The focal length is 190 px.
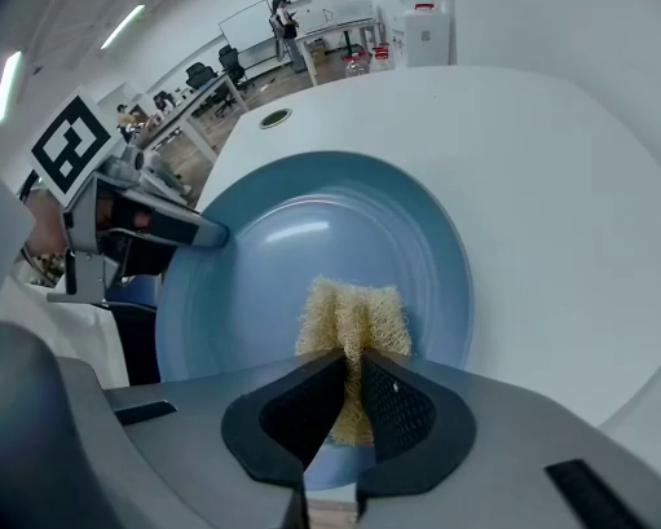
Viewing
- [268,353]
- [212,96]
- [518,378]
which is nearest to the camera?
[518,378]

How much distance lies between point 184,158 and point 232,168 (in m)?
3.412

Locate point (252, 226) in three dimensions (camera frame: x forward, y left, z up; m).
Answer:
(0.198, 0.081, 0.038)

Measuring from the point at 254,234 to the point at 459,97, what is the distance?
35.0 cm

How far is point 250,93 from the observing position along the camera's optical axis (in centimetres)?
298.0

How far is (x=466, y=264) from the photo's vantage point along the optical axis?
0.093m

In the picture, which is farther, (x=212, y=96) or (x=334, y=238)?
(x=212, y=96)

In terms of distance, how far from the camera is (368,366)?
0.096 m

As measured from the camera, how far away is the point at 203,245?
0.174 m

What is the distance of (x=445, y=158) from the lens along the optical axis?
163mm

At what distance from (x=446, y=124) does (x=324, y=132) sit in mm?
163

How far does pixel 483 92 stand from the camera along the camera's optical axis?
0.636 feet

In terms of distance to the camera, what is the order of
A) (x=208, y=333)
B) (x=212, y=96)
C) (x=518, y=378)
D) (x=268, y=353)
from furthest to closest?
(x=212, y=96) → (x=208, y=333) → (x=268, y=353) → (x=518, y=378)

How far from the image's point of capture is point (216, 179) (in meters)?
0.278

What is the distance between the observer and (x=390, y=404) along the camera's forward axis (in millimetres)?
72

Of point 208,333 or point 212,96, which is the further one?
point 212,96

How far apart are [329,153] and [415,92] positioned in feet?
0.759

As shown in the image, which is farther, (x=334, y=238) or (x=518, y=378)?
(x=334, y=238)

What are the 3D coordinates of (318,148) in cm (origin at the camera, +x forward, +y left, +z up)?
(22.6, 1.7, 14.7)

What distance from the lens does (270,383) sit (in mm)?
67

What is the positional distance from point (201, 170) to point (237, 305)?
8.752 ft

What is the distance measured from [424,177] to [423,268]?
0.312 feet

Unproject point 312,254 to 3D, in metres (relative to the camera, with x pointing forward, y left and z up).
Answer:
(0.164, 0.015, 0.009)
